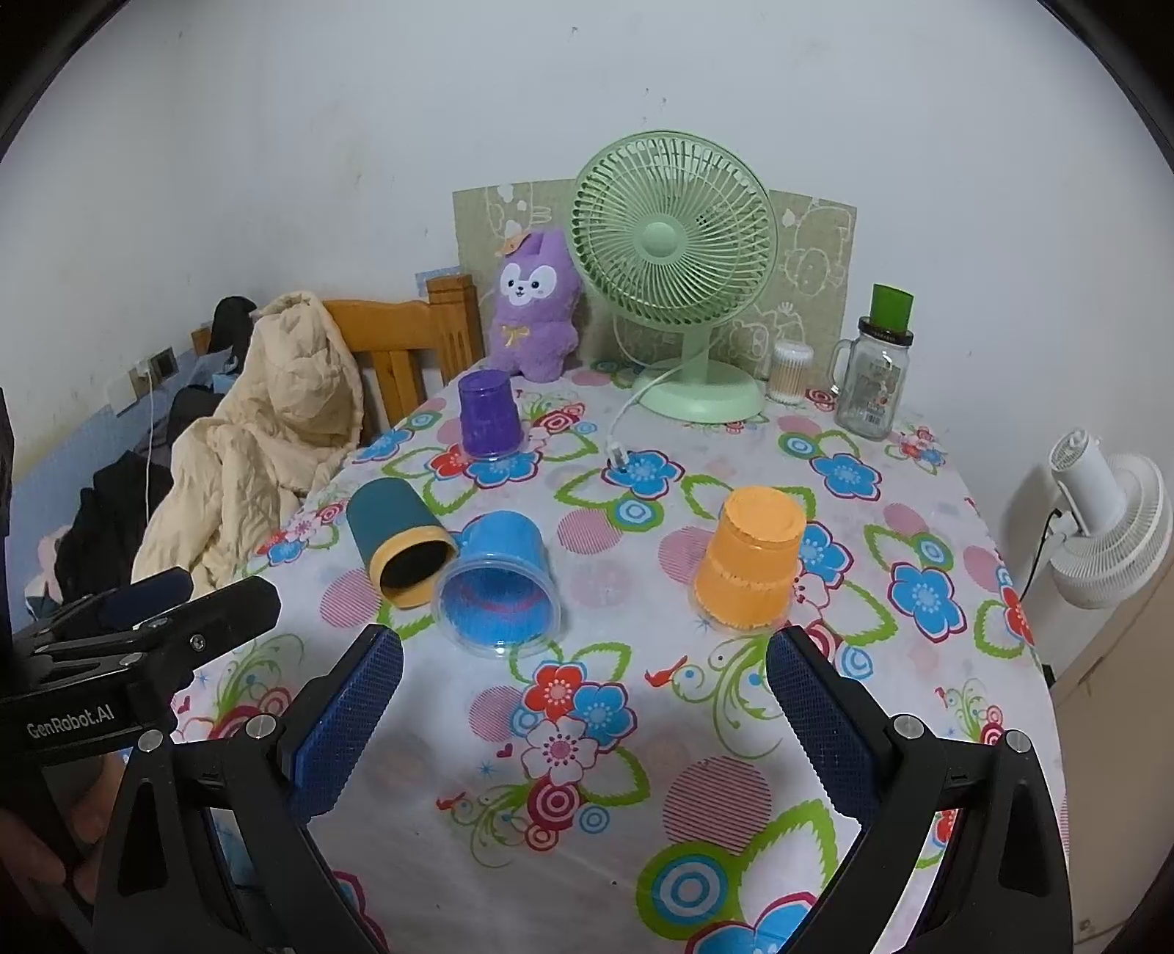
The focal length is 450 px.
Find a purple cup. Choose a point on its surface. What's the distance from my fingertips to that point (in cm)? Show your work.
Where the fingertips would meet: pixel (587, 627), depth ≈ 12.9 cm
Purple cup: pixel (491, 425), depth ≈ 43.6 cm
Forward = object depth - fingertip depth = 43.6 - 12.9 = 30.7 cm
Right of the fingertips ≈ -9.2 cm
Down from the fingertips ≈ -11.2 cm
Distance = √(forward² + right² + down²) = √(30.7² + (-9.2)² + (-11.2)²) = 33.9 cm
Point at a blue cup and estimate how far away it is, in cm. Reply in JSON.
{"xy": [495, 597], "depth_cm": 29.6}
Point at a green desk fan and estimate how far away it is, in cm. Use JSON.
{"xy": [674, 233], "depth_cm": 35.5}
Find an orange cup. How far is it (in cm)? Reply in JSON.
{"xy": [743, 581], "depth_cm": 25.6}
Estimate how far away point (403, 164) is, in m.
0.55
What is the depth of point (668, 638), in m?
0.28
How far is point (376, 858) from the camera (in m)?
0.16
